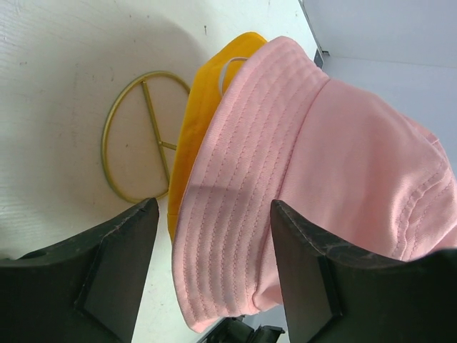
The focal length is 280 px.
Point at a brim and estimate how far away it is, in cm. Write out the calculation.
Location: (224, 275)
Edges: (217, 318), (276, 38)
Apparent span = √((276 − 217)² + (318 − 38)²) = 286 px
Actual span ≈ 18.8 cm
Depth = focal length × actual span / apparent span = 280 × 18.8 / 286 = 18.4 cm
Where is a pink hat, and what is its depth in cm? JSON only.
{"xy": [305, 139], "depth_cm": 16.5}
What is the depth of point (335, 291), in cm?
6.3
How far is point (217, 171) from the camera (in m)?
0.156
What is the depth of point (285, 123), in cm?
16.6
